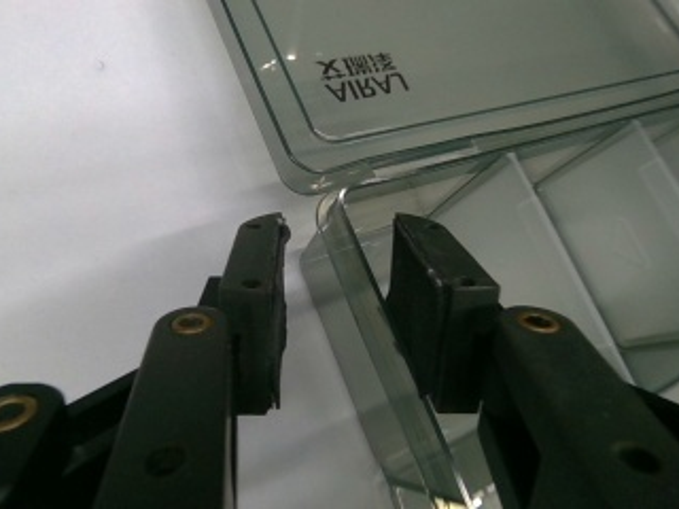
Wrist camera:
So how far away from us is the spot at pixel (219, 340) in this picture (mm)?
Approx. 68 mm.

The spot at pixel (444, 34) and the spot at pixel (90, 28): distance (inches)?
Approx. 5.0 in.

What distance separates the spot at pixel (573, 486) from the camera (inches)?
Approx. 2.0 in.

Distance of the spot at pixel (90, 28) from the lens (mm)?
Approx. 137 mm.

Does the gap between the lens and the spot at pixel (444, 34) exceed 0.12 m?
Yes.

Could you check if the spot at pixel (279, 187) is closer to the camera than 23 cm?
Yes.

